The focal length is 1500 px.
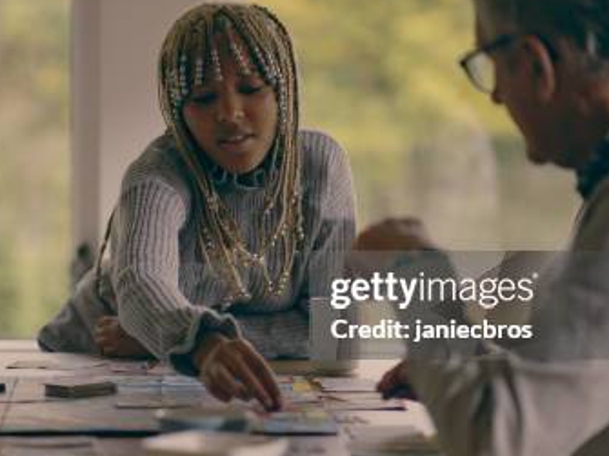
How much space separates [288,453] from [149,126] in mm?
1829

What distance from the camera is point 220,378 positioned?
201cm

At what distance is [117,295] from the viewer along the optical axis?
8.01 feet

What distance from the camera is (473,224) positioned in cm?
374

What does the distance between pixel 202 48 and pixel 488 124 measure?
49.1 inches

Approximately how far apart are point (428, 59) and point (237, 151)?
1171 mm

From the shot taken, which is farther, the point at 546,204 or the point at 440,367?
the point at 546,204

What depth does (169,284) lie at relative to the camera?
2403 mm

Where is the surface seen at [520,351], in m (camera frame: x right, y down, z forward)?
(0.23, 0.13, 1.63)

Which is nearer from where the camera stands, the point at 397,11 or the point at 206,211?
the point at 206,211

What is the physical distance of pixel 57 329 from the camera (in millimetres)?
2734

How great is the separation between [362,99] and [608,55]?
201 centimetres

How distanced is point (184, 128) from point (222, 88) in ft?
0.34

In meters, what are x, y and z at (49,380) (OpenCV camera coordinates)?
(-0.39, 0.23, 2.27)

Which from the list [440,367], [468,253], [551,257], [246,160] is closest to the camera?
[440,367]

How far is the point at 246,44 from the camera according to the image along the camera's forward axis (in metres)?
2.66

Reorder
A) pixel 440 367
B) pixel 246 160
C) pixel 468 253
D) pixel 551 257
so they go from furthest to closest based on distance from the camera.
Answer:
pixel 468 253 → pixel 246 160 → pixel 551 257 → pixel 440 367

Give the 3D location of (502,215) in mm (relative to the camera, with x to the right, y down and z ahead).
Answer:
(487, -32, 3743)

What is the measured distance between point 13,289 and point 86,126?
46 centimetres

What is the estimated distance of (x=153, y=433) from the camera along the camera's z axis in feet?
6.05

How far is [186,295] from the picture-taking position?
8.72 feet

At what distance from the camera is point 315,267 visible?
2717 millimetres

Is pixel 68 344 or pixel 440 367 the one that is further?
pixel 68 344
